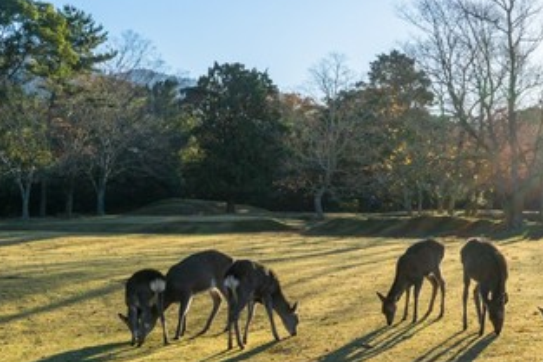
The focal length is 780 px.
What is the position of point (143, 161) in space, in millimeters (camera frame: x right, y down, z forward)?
(-10967, -1639, 67400)

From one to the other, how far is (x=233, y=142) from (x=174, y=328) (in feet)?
170

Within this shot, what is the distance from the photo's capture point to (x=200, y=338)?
13.7m

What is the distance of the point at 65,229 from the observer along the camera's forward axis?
4711 centimetres

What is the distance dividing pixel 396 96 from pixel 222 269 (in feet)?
173

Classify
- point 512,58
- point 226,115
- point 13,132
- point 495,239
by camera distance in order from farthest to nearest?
1. point 226,115
2. point 13,132
3. point 512,58
4. point 495,239

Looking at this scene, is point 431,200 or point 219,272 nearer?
point 219,272

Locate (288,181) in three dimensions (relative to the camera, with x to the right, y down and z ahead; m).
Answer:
(1.41, 0.00, 61.97)

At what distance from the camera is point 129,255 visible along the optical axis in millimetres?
26098

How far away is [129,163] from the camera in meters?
66.6

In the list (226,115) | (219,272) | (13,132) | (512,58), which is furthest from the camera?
(226,115)

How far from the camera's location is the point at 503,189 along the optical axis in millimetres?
44535

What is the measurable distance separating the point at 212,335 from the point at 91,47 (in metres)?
61.4

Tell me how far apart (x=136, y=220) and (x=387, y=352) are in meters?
41.7

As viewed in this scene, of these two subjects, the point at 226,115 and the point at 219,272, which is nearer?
the point at 219,272

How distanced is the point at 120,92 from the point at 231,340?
180ft

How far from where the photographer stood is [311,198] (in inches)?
2799

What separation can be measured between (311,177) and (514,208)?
1012 inches

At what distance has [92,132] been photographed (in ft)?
202

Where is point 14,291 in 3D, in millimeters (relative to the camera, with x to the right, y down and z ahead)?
(-5605, 2432, 17388)

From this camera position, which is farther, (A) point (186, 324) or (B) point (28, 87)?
(B) point (28, 87)

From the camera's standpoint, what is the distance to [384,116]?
61.5m

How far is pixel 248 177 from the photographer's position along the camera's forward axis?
65.9m
